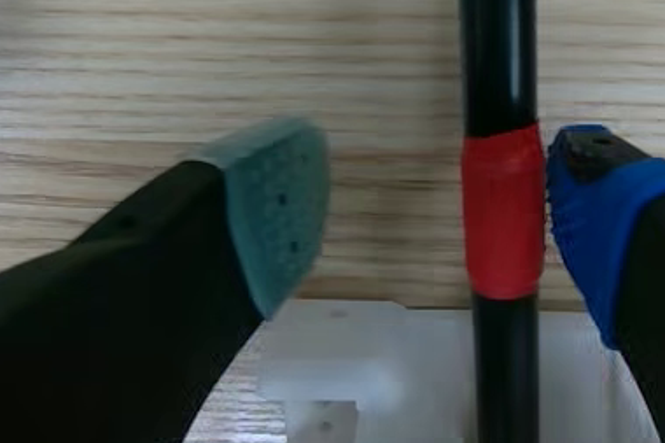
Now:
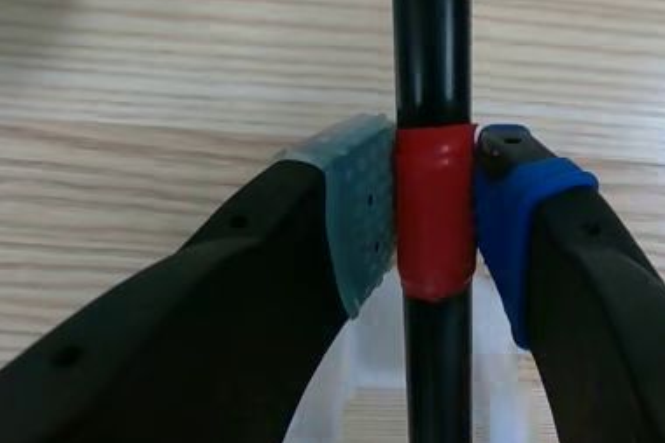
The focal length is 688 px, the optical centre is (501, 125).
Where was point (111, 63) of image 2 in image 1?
[106, 58]
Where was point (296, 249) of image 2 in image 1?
on the gripper
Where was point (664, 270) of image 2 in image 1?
out of view
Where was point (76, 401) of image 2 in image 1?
on the gripper
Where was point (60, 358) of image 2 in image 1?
on the gripper
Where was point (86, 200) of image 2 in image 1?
hidden
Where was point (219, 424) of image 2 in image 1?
on the gripper
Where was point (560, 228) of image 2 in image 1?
on the gripper
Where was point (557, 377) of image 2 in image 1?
on the gripper
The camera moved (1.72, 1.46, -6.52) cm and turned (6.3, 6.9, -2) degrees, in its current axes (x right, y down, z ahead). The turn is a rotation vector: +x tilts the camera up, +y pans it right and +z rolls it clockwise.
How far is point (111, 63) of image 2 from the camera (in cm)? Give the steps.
In image 1: (106, 58)
Lens distortion: small
Corrected for the turn = (106, 58) rotated by (-6.3, -6.9, 2) degrees = (-9, 115)
Shift in x = -9 - 111 = -120 px
Pixels from centre = -9 - 501 = -510 px
Depth = (focal length * move right - pixels from centre * move ahead) / shift = (688 * 1.72 - (-510) * (-6.52)) / (-120) = (1183.36 - 3325.2) / (-120) = -2141.84 / (-120) = 17.8 cm
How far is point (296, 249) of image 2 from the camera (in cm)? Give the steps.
In image 1: it moves with the camera, so can't triangulate
Depth by eye: about 8.7 cm
